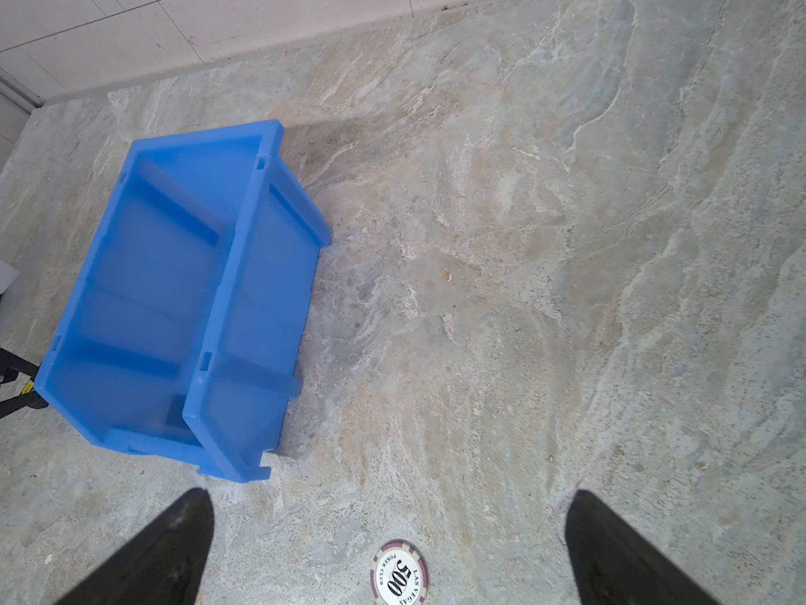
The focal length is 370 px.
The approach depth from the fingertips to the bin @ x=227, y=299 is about 5.8 inches.
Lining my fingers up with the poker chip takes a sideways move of 0.2 inches right.
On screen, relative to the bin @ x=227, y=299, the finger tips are lower.
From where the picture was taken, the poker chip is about 10.0 inches away.
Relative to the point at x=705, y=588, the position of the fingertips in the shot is higher.
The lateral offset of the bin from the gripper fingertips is 4.2 inches left.
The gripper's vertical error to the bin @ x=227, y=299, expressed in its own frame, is 1.1 inches down.
